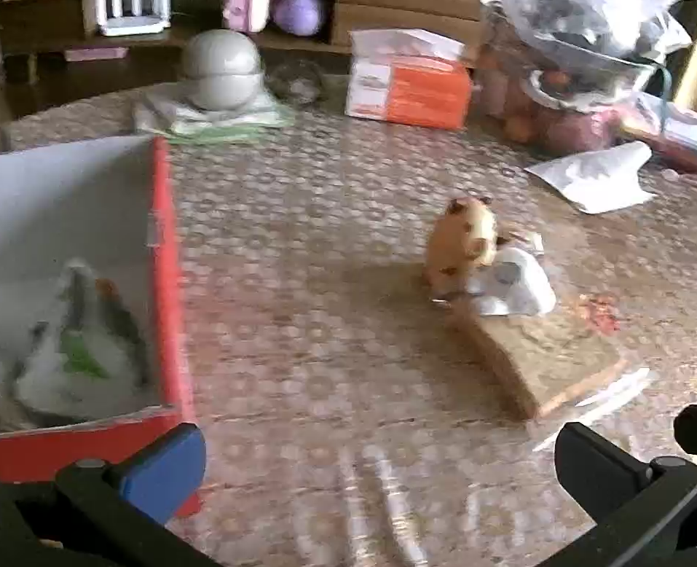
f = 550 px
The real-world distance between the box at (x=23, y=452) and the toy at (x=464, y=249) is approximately 0.295 m.
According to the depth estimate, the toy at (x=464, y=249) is 0.370 m from the camera.
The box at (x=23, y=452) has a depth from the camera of 0.181 m.
